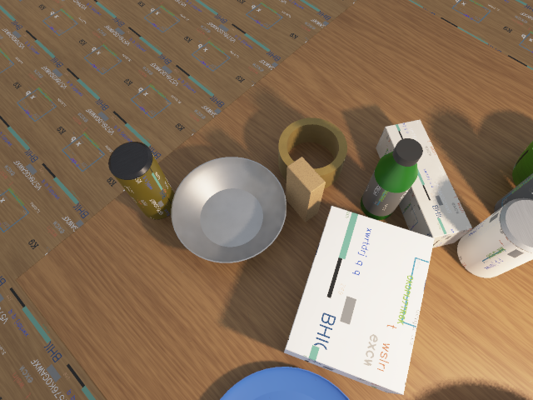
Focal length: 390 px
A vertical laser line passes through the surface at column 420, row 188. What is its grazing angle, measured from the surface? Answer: 90°
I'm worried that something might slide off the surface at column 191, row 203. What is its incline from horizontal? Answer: 45°
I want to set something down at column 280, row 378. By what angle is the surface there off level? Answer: 22°
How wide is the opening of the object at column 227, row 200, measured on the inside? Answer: 16 cm
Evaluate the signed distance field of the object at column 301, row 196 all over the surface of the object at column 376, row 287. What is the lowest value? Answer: 2 cm
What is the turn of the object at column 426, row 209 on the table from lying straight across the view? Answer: 77°
